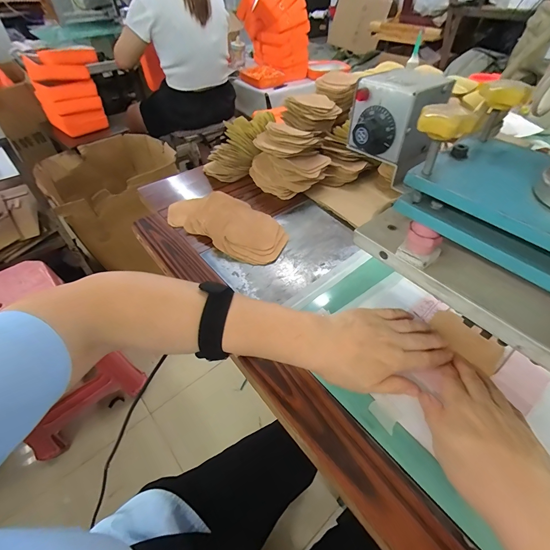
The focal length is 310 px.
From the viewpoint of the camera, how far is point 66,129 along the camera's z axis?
1286mm

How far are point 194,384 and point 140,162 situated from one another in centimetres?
96.1

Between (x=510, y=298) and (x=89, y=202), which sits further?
(x=89, y=202)

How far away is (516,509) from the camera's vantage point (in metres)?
0.19

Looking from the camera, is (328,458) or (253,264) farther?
(253,264)

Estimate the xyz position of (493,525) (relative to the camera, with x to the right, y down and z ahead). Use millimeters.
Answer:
(138, 159, 194)

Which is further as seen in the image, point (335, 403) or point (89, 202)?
point (89, 202)

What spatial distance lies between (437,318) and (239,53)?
88.55 inches

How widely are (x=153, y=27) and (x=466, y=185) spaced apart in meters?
1.38

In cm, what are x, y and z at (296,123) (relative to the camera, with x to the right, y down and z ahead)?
(4.2, -30.0, 60.7)

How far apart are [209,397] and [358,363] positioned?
36.73 inches

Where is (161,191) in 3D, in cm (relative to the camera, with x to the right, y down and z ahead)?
(-22.8, -16.8, 61.2)

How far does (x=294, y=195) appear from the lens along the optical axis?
0.59 meters

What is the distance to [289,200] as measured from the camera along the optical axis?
23.21 inches

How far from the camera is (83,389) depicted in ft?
2.93

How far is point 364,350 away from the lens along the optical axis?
0.30 meters

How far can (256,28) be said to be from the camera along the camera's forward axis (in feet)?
6.29

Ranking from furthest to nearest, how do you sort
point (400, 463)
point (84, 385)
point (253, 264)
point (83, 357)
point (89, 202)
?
point (89, 202) → point (84, 385) → point (253, 264) → point (400, 463) → point (83, 357)

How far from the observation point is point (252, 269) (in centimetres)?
45.9

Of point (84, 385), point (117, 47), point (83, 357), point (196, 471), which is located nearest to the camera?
point (83, 357)

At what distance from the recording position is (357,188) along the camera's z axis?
0.61m

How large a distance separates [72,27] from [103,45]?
5.04 inches

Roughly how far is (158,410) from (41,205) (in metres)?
0.86
